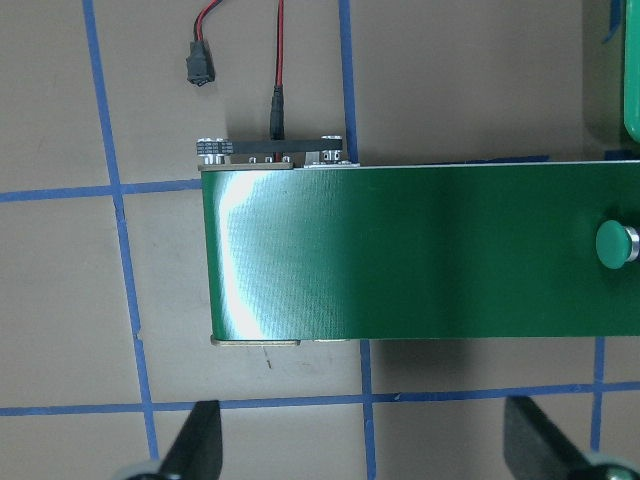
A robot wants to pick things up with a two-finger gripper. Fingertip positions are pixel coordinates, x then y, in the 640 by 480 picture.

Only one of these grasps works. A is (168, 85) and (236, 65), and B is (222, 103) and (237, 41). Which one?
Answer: A

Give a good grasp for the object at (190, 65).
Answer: [[179, 63], [222, 61]]

